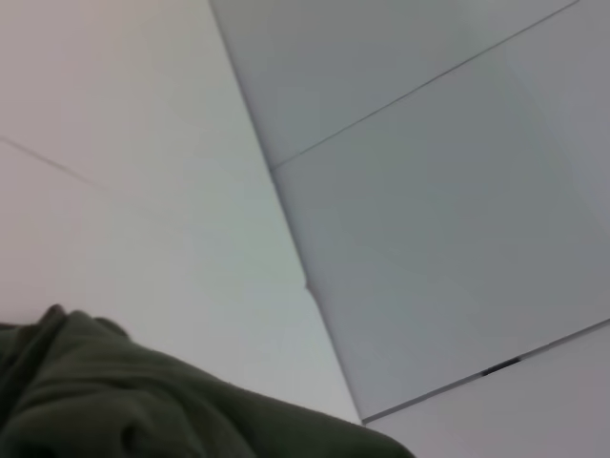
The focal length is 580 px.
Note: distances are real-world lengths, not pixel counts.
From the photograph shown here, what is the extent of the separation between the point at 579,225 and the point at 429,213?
0.172 meters

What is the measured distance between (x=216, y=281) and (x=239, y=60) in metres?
0.508

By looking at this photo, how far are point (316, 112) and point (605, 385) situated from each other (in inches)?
19.85

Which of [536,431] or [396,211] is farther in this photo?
[396,211]

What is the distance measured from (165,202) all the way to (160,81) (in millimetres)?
184

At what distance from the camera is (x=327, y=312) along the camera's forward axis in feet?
2.520

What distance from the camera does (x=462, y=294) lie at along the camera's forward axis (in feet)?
2.324

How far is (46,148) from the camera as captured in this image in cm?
37.3

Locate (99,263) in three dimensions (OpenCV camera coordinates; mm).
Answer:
(-125, 19, 367)

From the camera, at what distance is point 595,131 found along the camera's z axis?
2.267 ft

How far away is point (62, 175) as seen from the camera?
375 millimetres

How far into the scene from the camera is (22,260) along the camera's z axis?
1.006 feet

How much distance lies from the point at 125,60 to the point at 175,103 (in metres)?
0.083

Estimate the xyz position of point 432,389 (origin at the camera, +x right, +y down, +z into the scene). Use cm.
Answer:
(15.9, 18.7, 69.5)

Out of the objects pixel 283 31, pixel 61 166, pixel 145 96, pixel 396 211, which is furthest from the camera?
pixel 283 31

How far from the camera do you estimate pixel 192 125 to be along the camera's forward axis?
642 millimetres

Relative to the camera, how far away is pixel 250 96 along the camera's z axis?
2.939 ft

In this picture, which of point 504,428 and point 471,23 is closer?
point 504,428

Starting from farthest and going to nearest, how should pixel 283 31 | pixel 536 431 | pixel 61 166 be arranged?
pixel 283 31 → pixel 536 431 → pixel 61 166

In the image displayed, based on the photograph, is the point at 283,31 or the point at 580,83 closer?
the point at 580,83

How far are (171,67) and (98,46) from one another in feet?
0.511

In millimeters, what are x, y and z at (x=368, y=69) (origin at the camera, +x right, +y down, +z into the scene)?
(99, -233, 828)

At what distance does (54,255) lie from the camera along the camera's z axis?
33.2 cm
